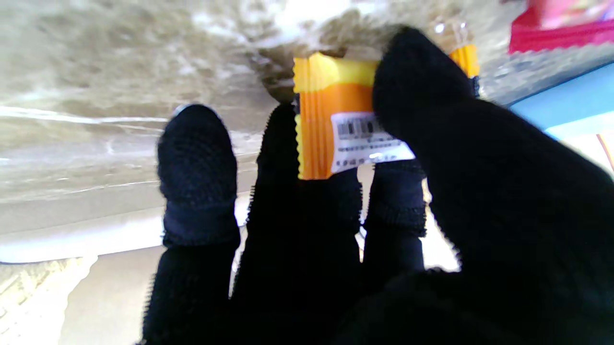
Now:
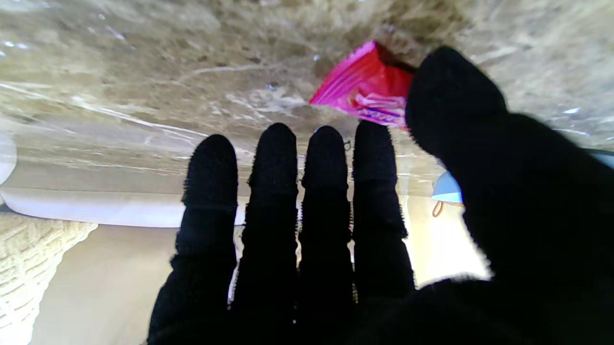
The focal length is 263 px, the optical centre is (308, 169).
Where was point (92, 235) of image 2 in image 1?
[94, 269]
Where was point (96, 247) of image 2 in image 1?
[102, 282]
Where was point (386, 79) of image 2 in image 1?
moved
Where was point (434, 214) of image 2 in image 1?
hidden
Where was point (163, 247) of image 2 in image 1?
hidden
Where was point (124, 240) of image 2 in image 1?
[131, 267]
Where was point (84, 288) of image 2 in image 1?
[100, 329]
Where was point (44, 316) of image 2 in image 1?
out of view
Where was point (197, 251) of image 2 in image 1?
on the gripper
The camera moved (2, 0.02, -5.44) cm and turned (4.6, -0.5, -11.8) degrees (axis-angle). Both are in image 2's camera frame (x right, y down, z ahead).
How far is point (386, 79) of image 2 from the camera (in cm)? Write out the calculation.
Match in image 1: it moved, so can't triangulate
Depth by eye ≈ 8.6 cm
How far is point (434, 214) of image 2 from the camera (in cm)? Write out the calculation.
Match in image 1: hidden, so can't triangulate
Depth by eye ≈ 50.1 cm
